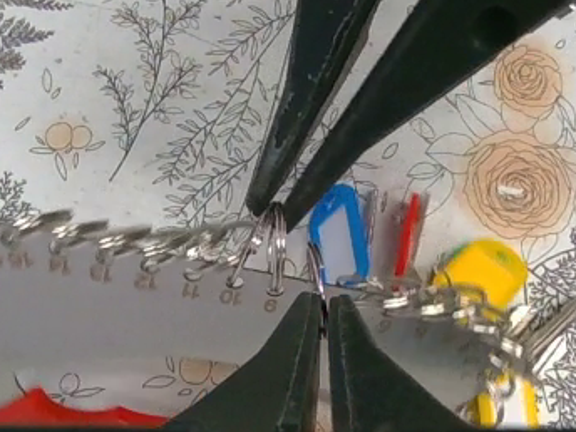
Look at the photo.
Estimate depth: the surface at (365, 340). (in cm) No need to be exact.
11cm
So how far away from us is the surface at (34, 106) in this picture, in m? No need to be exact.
0.24m
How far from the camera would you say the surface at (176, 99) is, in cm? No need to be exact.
24cm
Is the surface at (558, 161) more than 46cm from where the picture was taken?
No
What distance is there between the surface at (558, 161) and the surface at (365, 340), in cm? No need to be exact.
15cm
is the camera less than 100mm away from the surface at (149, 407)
No
